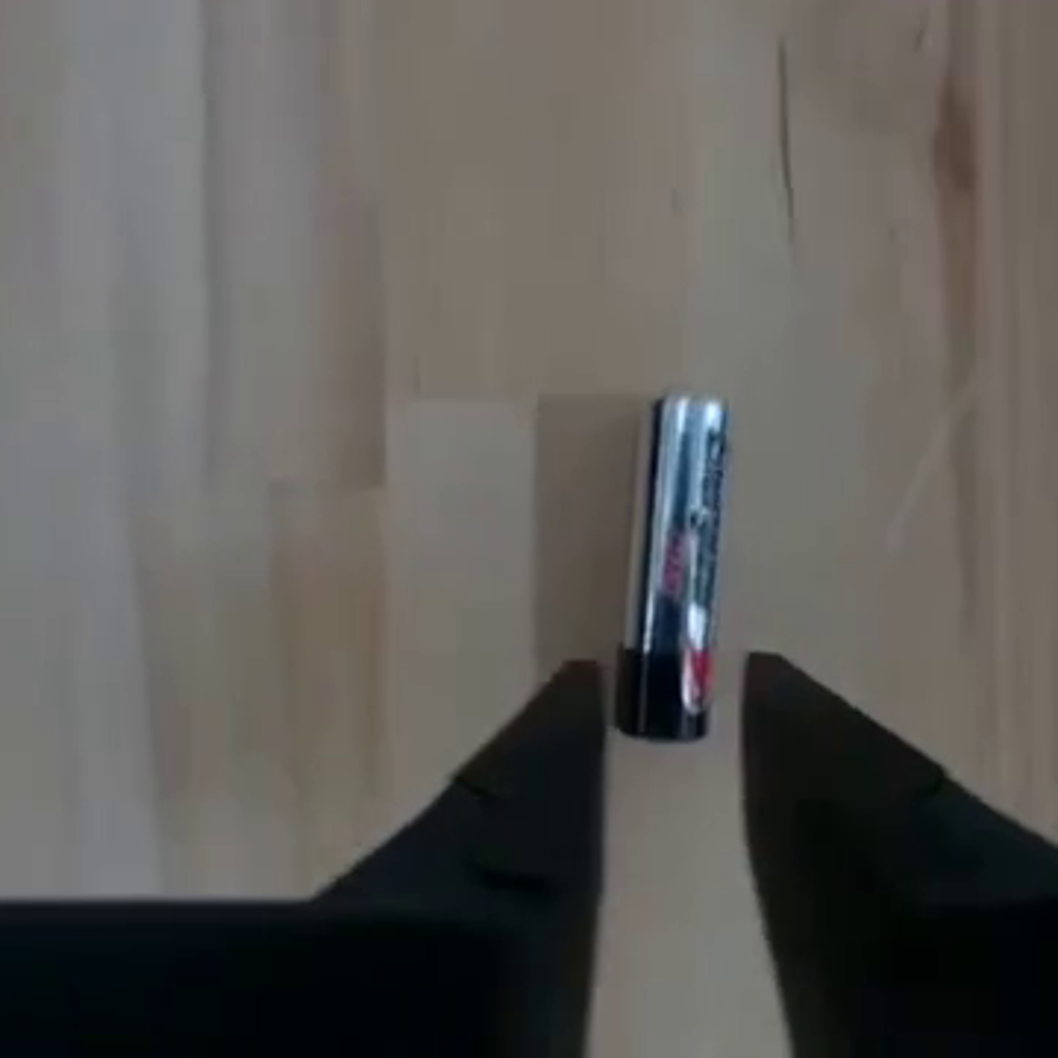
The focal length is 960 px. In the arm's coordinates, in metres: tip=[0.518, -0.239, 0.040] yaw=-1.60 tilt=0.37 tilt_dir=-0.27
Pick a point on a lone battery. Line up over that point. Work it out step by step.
Lone battery: pixel (674, 565)
Spot straight below the gripper: (601, 657)
Error right in the picture ≈ 0.008 m
Error up in the picture ≈ 0.014 m
Picture right, in the arm's axes = (cos(yaw), sin(yaw)) = (cos(-1.60), sin(-1.60)) = (-0.029, -1.000)
Picture up, in the arm's axes = (-sin(yaw), cos(yaw)) = (1.000, -0.029)
Move = error right × picture right + error up × picture up = 0.008 × (-0.029, -1.000) + 0.014 × (1.000, -0.029) = (0.014, -0.008) m
Target = tip + move = (0.518, -0.239) + (0.014, -0.008) = (0.532, -0.247) m
Length of the move = √(0.014² + (-0.008)²) = 0.016 m
Lined up to begin with (within 0.02 m)? 0.016 < 0.02, so yes
